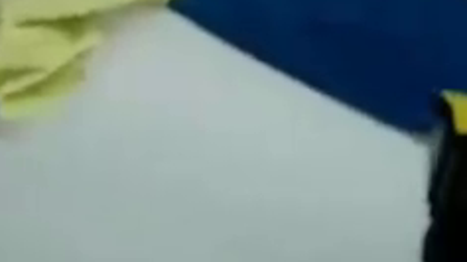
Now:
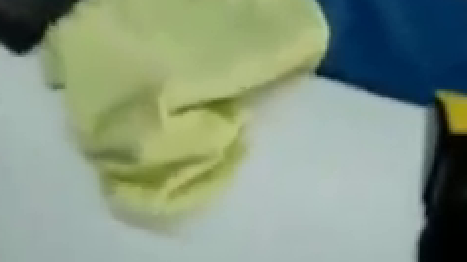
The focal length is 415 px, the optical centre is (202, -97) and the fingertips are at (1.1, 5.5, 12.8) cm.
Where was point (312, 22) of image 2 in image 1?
out of view
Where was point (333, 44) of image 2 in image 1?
out of view
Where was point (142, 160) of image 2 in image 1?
out of view
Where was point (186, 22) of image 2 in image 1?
out of view
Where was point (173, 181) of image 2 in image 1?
[8, 87]
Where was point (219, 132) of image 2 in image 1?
[57, 49]
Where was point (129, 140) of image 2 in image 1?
out of view
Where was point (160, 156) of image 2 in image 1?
[0, 63]
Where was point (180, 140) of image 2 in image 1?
[19, 51]
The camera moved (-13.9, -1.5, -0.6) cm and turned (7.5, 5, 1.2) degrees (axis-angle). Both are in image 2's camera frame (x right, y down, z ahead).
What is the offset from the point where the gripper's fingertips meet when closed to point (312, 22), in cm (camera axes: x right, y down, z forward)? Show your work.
Same point in image 1: out of view, so can't triangulate
Depth by eye ≈ 33.9 cm
Right of the camera ≈ 9.5 cm
Down from the camera ≈ 10.3 cm
From the fingertips = (right, down, depth) − fingertips = (9.5, 10.3, 33.9) − (1.1, 5.5, 12.8) = (8.4, 4.8, 21.1) cm
Between the fingers? no
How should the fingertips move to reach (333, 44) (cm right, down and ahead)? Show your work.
Same point in image 1: out of view, so can't triangulate
Depth by eye ≈ 31.9 cm
Right of the camera ≈ 10.9 cm
Down from the camera ≈ 11.7 cm
From the fingertips = (right, down, depth) − fingertips = (10.9, 11.7, 31.9) − (1.1, 5.5, 12.8) = (9.8, 6.2, 19.1) cm
Between the fingers? no
